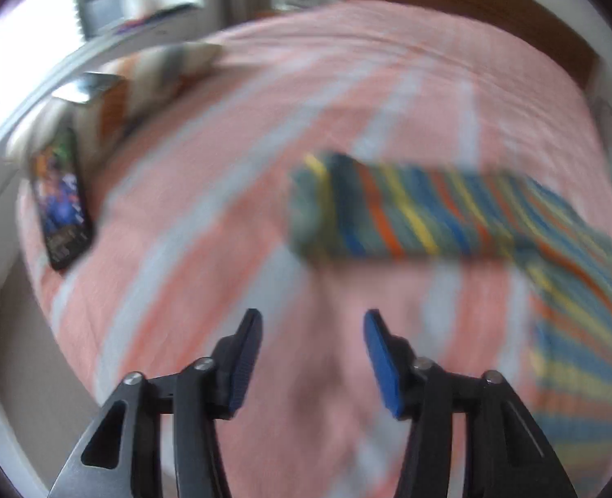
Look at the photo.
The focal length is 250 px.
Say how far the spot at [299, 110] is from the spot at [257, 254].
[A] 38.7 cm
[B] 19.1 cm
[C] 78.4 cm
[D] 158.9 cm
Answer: [B] 19.1 cm
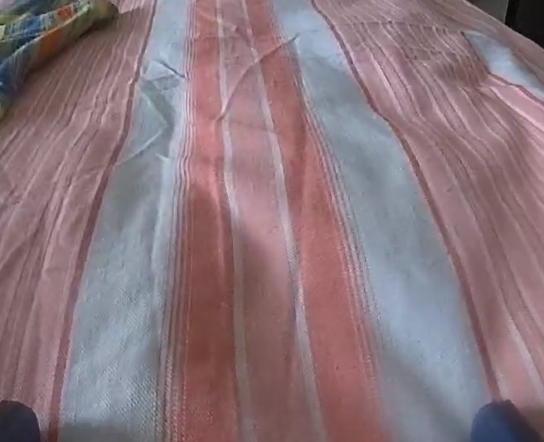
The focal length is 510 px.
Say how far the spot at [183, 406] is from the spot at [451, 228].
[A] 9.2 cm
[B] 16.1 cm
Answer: [A] 9.2 cm
